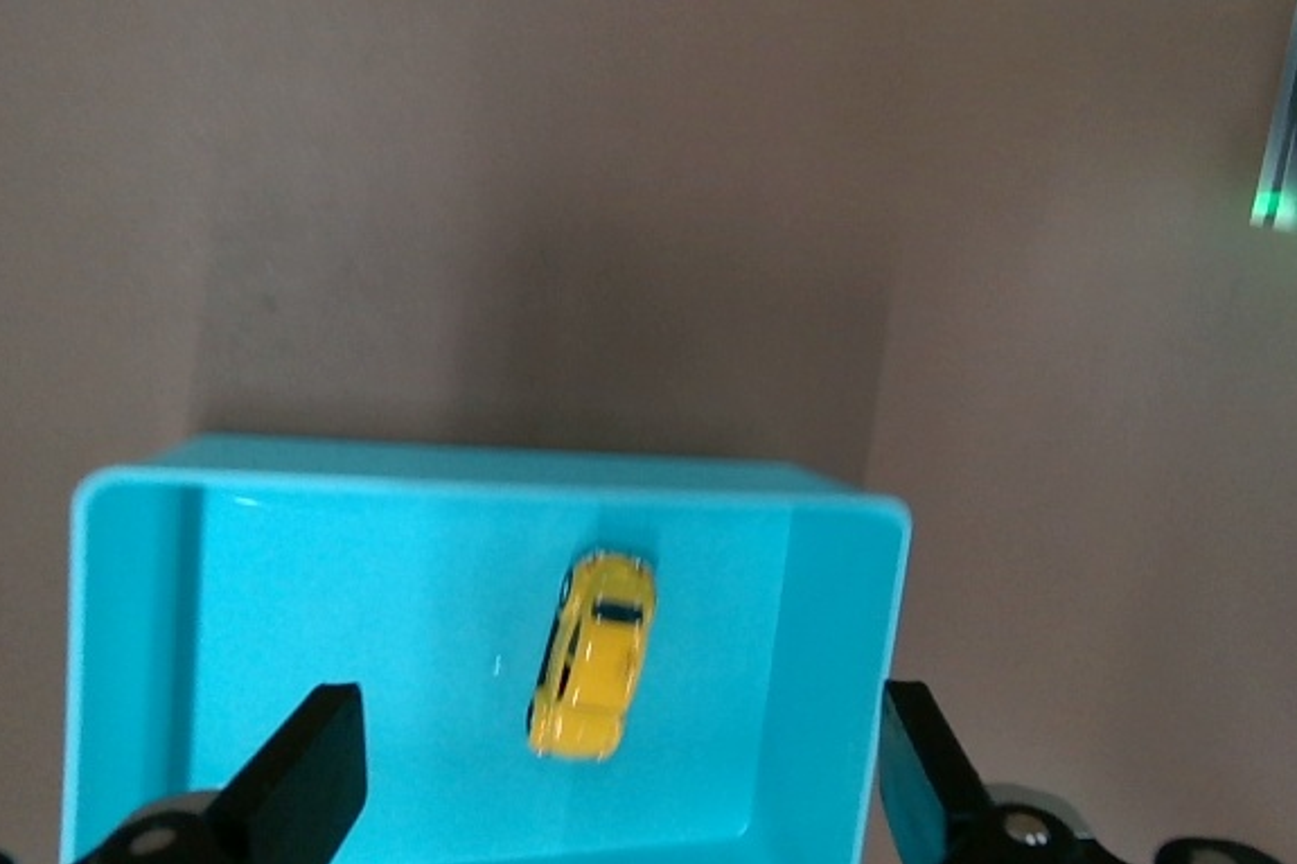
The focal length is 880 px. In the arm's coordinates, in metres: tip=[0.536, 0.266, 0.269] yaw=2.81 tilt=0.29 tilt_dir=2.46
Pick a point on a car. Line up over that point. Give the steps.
Car: pixel (592, 653)
Spot straight below the gripper: (507, 399)
Gap right in the picture ≈ 0.029 m
Gap up in the picture ≈ -0.114 m
Picture right, in the arm's axes = (cos(yaw), sin(yaw)) = (cos(2.81), sin(2.81)) = (-0.946, 0.326)
Picture up, in the arm's axes = (-sin(yaw), cos(yaw)) = (-0.326, -0.946)
Move = gap right × picture right + gap up × picture up = 0.029 × (-0.946, 0.326) + (-0.114) × (-0.326, -0.946) = (0.010, 0.117) m
New position = tip + move = (0.536, 0.266) + (0.010, 0.117) = (0.546, 0.383) m
Length of the move = √(0.010² + 0.117²) = 0.117 m
Lined up to begin with (within 0.02 m)? 0.117 ≥ 0.02, so no
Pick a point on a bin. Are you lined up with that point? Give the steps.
Bin: pixel (492, 477)
Spot straight below the gripper: (507, 399)
Gap right in the picture ≈ -0.014 m
Gap up in the picture ≈ -0.012 m
Picture right, in the arm's axes = (cos(yaw), sin(yaw)) = (cos(2.81), sin(2.81)) = (-0.946, 0.326)
Picture up, in the arm's axes = (-sin(yaw), cos(yaw)) = (-0.326, -0.946)
Move = gap right × picture right + gap up × picture up = -0.014 × (-0.946, 0.326) + (-0.012) × (-0.326, -0.946) = (0.017, 0.007) m
New position = tip + move = (0.536, 0.266) + (0.017, 0.007) = (0.553, 0.273) m
Length of the move = √(0.017² + 0.007²) = 0.018 m
Lined up (within 0.02 m)? 0.018 < 0.02, so yes
